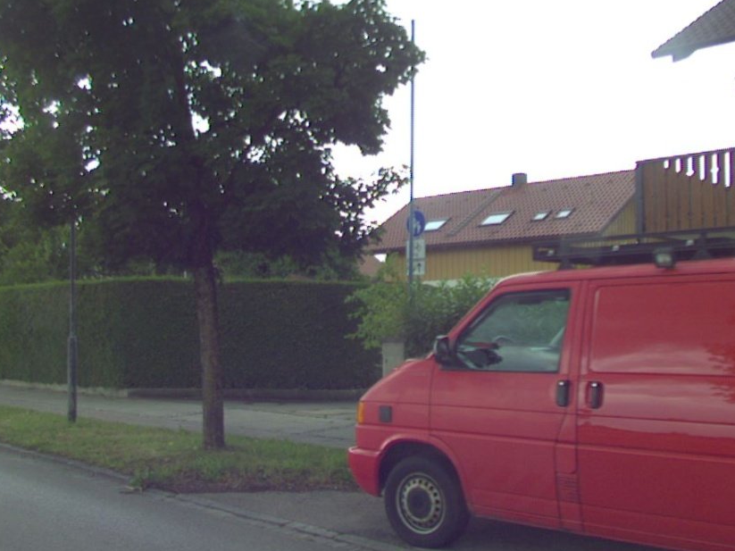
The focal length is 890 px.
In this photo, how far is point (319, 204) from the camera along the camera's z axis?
8491 mm

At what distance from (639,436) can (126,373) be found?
1300 centimetres

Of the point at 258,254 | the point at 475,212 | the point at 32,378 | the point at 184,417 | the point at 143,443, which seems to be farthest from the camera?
the point at 475,212

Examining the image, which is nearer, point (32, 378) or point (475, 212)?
point (32, 378)

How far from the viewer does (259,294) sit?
16676 mm

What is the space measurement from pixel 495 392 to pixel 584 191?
33.5 metres

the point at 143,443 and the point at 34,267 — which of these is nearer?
the point at 143,443

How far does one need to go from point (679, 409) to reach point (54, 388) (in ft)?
51.3

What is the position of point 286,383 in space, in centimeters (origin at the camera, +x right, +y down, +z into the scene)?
(-155, 198, 1672)

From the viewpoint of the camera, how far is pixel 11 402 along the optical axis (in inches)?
649

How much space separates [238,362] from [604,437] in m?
12.1

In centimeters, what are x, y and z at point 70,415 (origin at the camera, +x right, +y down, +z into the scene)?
(-481, 219, 1403)

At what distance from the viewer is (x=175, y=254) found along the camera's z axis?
924 centimetres

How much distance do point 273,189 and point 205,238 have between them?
95 centimetres

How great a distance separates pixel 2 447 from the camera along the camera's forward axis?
10577mm

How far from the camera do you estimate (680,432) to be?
491 cm

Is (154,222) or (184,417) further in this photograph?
(184,417)

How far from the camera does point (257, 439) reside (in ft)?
33.7

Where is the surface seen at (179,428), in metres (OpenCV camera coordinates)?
(-2.66, 2.08, 12.30)

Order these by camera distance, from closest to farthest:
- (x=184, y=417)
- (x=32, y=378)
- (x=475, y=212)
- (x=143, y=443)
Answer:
(x=143, y=443) < (x=184, y=417) < (x=32, y=378) < (x=475, y=212)

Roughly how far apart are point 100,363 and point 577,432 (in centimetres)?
1324

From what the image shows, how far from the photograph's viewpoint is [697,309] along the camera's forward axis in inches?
197

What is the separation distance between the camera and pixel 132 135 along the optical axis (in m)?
8.66
